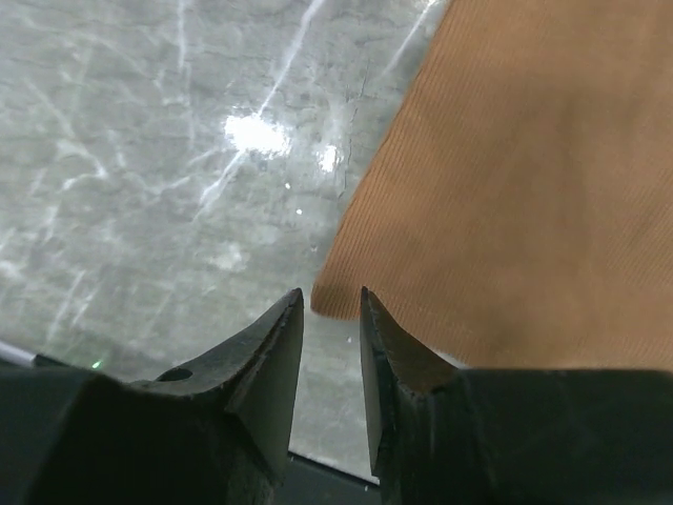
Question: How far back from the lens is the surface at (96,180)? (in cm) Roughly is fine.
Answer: Somewhere near 17 centimetres.

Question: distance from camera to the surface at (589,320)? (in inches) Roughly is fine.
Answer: Depth: 6 inches.

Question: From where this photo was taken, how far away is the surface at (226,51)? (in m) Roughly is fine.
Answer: I'd estimate 0.14 metres.

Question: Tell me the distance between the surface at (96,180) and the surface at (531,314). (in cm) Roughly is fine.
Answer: My estimate is 18 centimetres.

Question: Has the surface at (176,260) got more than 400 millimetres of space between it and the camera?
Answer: No

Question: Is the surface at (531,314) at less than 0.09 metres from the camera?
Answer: No

